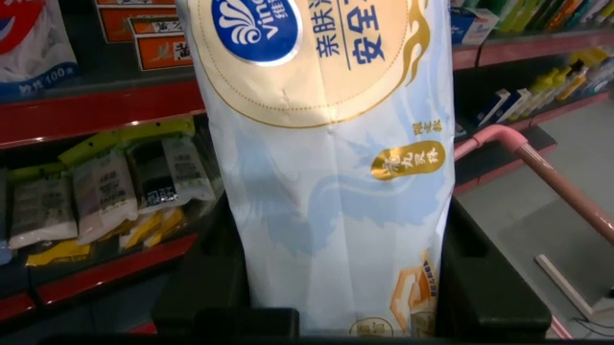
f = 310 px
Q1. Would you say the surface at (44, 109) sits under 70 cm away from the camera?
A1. Yes.

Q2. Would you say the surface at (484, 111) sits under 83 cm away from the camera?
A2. No.

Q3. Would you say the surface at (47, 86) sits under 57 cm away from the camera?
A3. Yes.

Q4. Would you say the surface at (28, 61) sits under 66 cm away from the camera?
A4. Yes.

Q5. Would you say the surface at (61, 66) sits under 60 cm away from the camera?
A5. Yes.

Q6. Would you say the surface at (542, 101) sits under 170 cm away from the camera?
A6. Yes.

